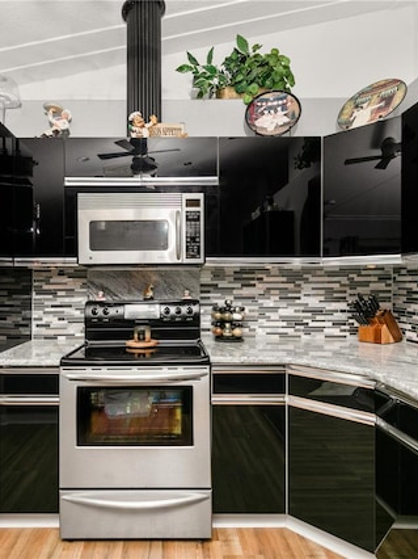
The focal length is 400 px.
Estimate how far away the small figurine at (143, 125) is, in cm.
243.4
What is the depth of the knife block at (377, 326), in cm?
247.7
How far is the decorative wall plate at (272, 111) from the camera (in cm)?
246.1
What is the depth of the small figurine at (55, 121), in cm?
254.6
